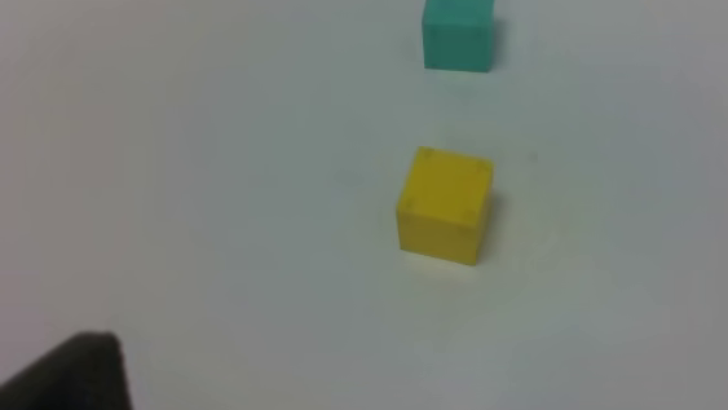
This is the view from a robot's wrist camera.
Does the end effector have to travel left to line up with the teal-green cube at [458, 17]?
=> no
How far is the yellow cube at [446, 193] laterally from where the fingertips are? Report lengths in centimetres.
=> right: 1.4 centimetres
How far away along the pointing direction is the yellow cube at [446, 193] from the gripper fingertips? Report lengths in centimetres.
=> roughly 25.3 centimetres
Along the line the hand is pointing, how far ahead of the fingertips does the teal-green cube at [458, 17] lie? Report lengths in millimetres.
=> roughly 362 millimetres
